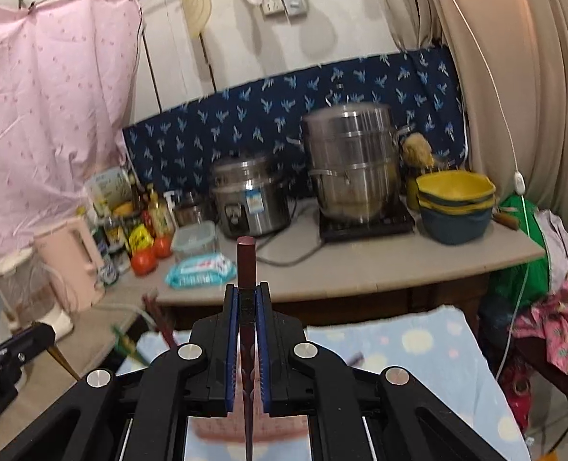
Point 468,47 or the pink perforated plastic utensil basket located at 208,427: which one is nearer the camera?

the pink perforated plastic utensil basket located at 208,427

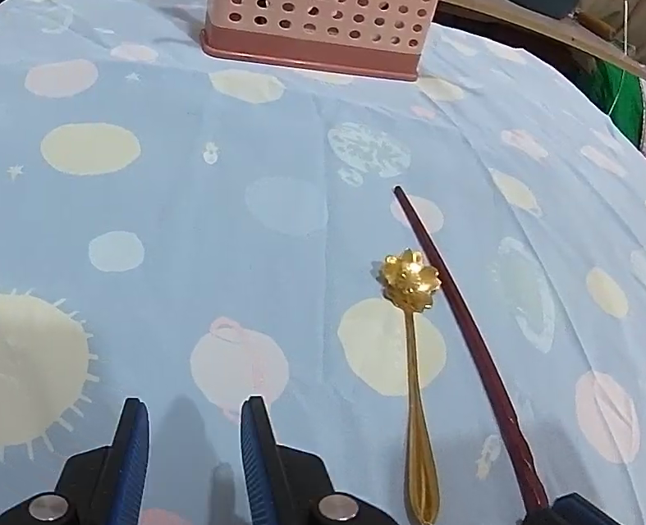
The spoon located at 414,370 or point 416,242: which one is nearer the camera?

the spoon located at 414,370

